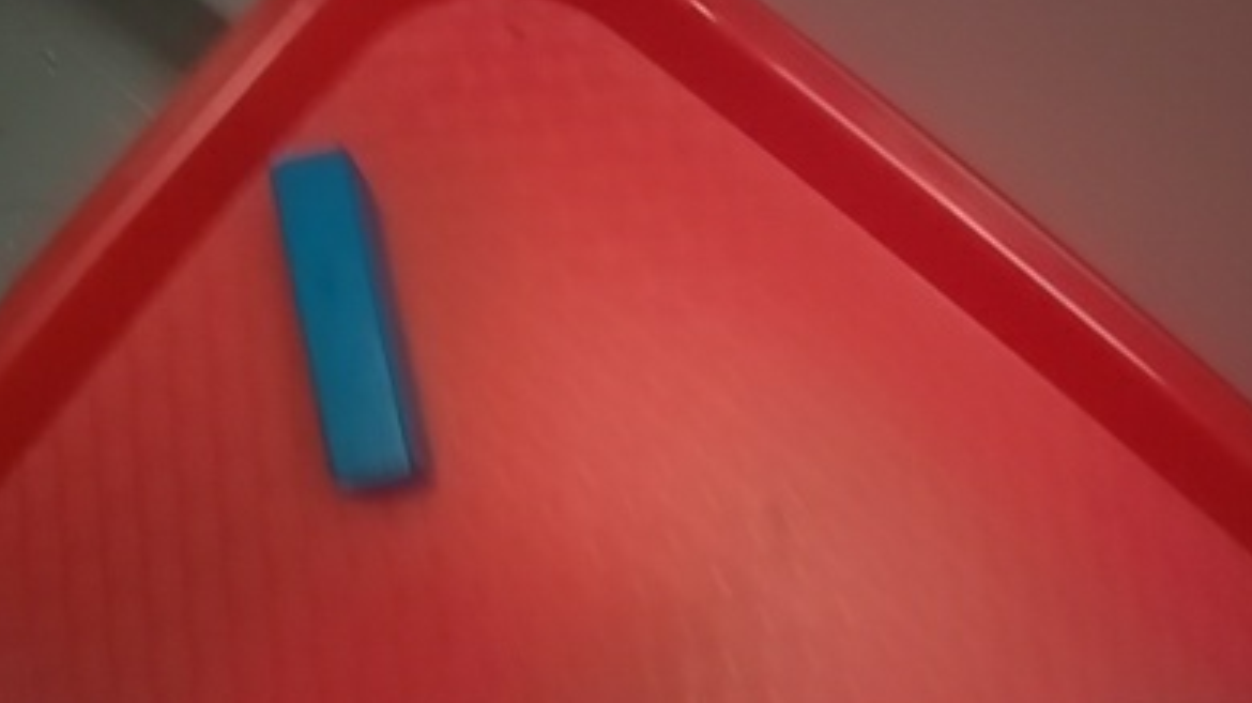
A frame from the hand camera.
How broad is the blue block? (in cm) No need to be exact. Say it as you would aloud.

Two centimetres.

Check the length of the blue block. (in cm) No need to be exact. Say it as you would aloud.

Seven centimetres.

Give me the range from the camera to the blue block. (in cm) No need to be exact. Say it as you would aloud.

Twenty-three centimetres.

